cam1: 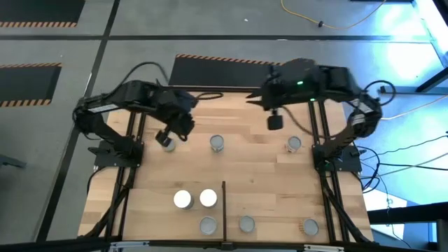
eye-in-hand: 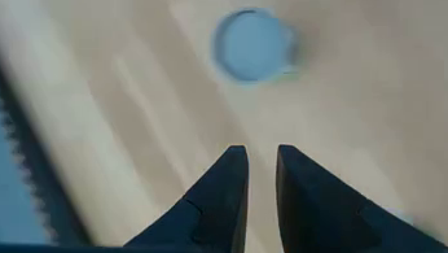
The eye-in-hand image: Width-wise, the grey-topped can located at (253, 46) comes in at 2.5 in.
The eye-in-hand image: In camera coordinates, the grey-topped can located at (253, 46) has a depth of 14.4 in.
